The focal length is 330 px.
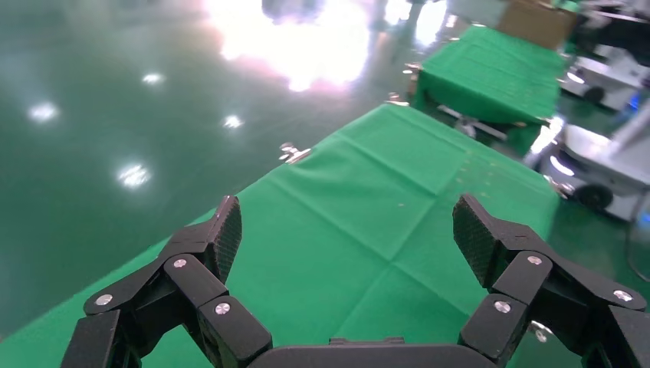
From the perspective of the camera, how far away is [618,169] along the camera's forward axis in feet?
6.232

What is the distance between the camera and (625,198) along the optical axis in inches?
78.51
